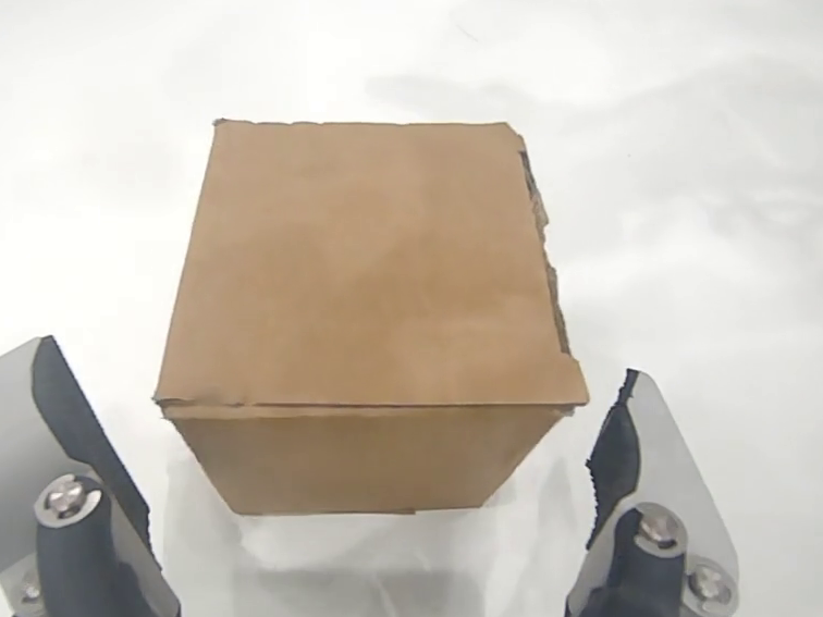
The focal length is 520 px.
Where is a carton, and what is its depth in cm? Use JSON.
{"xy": [364, 284], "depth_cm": 10.7}
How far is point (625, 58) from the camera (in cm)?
29.3
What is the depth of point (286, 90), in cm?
26.6
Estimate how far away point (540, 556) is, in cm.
16.1
